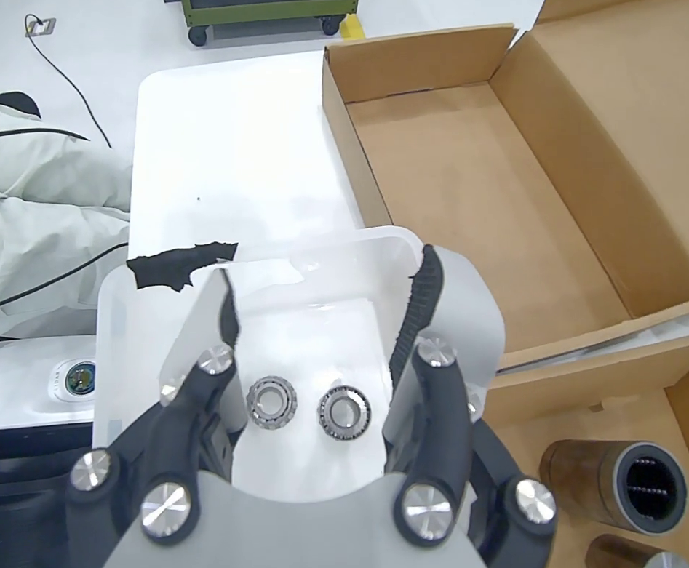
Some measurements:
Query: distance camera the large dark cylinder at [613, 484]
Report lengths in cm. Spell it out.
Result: twenty centimetres
